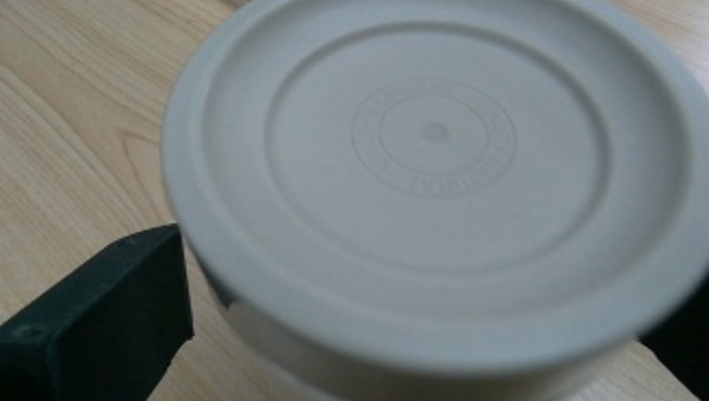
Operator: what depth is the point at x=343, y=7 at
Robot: 8.8 cm
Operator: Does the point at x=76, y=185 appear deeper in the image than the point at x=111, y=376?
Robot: yes
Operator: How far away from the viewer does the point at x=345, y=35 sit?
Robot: 8.5 cm
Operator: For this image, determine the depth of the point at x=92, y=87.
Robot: 20.5 cm
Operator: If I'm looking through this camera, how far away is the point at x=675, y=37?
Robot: 21.4 cm
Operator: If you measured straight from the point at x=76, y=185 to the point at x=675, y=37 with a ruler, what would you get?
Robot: 26.2 cm
